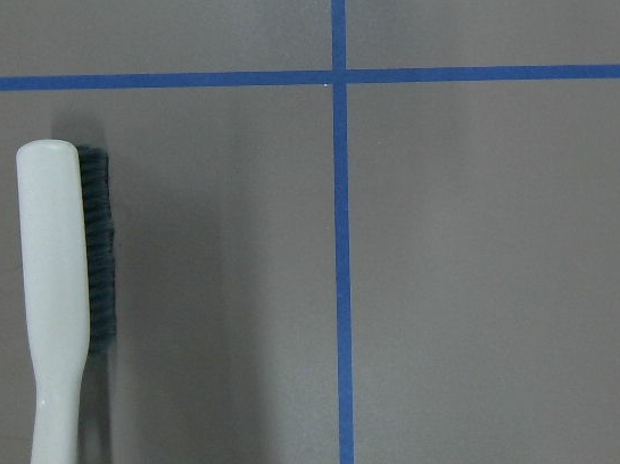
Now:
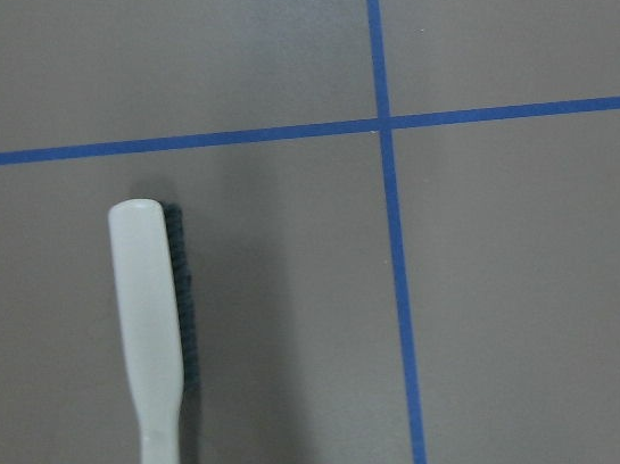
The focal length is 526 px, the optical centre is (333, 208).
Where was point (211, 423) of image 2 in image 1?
[126, 389]
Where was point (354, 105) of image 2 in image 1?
[307, 53]
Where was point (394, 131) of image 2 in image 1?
[349, 86]
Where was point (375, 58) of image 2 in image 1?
[335, 3]
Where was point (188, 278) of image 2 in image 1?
[110, 231]
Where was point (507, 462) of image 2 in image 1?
[442, 453]
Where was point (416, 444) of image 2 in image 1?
[346, 426]
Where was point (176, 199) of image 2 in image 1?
[104, 144]
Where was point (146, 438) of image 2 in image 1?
[44, 400]
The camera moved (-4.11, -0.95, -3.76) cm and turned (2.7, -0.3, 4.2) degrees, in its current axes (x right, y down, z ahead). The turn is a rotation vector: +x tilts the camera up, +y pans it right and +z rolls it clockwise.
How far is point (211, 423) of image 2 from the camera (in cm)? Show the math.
Match in image 1: (126, 389)
Lens distortion: small
Without the rotation = (126, 389) rotated by (-2.7, 0.3, -4.2) degrees = (140, 432)
Parallax in x = 140 − 211 = -71 px
Pixels from centre = 140 − 333 = -193 px
Depth = (focal length × move right − pixels from centre × move ahead) ÷ parallax = (526 × (-4.11) − (-193) × (-3.76)) ÷ (-71) = (-2161.86 − 725.68) ÷ (-71) = -2887.54 ÷ (-71) = 40.7 cm
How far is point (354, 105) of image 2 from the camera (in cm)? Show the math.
Match in image 1: (307, 53)
Lens distortion: small
Without the rotation = (307, 53) rotated by (-2.7, 0.3, -4.2) degrees = (300, 82)
Parallax in x = 300 − 354 = -54 px
Pixels from centre = 300 − 333 = -33 px
Depth = (focal length × move right − pixels from centre × move ahead) ÷ parallax = (526 × (-4.11) − (-33) × (-3.76)) ÷ (-54) = (-2161.86 − 124.08) ÷ (-54) = -2285.94 ÷ (-54) = 42.3 cm
